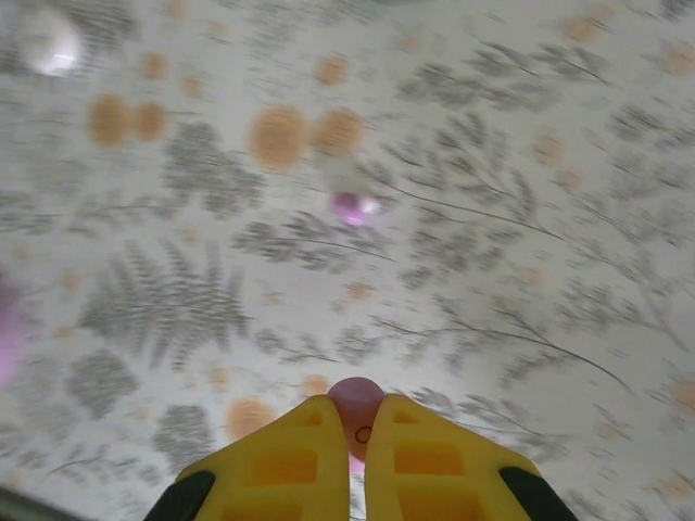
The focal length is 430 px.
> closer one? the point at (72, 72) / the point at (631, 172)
The point at (631, 172)
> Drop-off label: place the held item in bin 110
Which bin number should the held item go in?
Bin 110
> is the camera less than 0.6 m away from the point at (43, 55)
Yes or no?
Yes
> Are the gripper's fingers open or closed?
Nearly closed, on a small object
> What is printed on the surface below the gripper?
It has grey leaves and sprigs with orange-tan round shapes on a whitish background.
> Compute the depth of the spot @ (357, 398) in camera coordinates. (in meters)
Approx. 0.089 m
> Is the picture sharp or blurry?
Somewhat blurry
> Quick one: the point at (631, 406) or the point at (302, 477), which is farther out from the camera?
The point at (631, 406)
